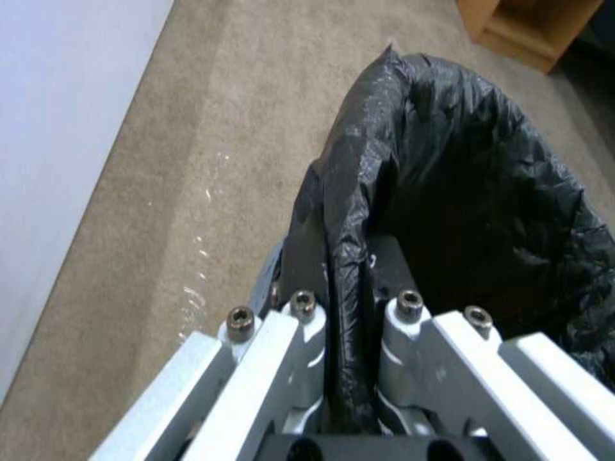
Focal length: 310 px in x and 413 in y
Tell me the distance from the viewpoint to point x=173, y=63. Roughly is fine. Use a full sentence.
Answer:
Point x=173, y=63 appears at a camera distance of 75 cm.
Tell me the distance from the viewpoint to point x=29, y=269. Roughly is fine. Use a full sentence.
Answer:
Point x=29, y=269 appears at a camera distance of 41 cm.
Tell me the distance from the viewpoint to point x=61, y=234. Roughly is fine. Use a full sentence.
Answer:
Point x=61, y=234 appears at a camera distance of 47 cm.
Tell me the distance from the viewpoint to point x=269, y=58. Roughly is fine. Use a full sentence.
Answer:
Point x=269, y=58 appears at a camera distance of 87 cm.
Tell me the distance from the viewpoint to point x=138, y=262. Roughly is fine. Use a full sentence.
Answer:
Point x=138, y=262 appears at a camera distance of 53 cm.
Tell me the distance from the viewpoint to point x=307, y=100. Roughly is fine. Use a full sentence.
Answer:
Point x=307, y=100 appears at a camera distance of 84 cm.
